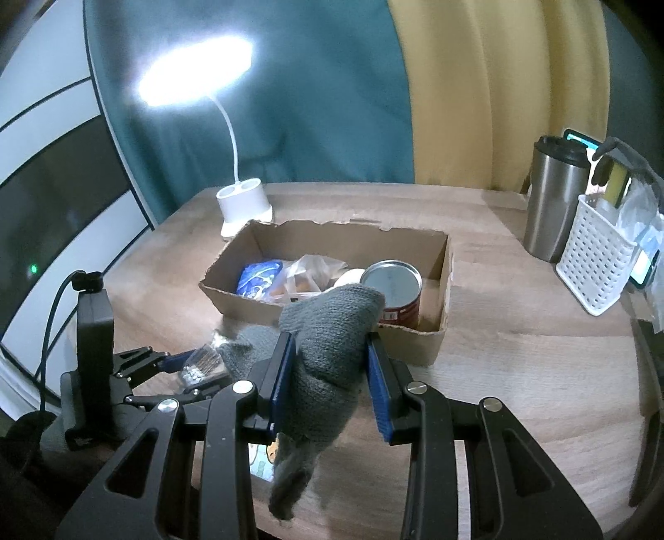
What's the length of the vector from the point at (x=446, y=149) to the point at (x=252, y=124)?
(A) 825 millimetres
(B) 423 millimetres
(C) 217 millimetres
B
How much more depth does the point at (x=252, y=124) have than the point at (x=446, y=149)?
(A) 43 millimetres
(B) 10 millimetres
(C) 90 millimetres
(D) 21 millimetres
C
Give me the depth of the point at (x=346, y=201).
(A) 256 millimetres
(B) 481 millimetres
B
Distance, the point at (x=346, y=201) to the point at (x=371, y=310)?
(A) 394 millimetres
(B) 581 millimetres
A
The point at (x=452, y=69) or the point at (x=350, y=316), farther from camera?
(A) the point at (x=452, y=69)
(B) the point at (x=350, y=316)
A
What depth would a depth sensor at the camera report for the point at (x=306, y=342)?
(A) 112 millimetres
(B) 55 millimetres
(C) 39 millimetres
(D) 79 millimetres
A
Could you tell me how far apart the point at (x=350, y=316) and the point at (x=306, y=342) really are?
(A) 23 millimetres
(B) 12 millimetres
A
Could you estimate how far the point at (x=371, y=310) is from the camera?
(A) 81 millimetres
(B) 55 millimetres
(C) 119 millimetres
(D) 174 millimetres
C
